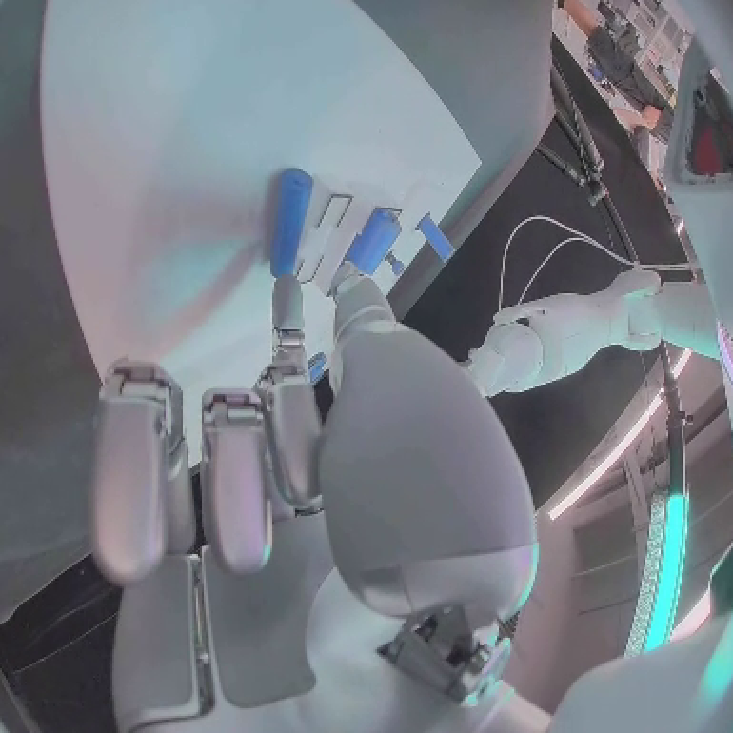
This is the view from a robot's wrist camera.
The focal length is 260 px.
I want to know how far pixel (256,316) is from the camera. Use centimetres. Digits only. 16.5
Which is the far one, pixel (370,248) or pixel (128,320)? pixel (370,248)
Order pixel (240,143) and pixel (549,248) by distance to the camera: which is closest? pixel (240,143)
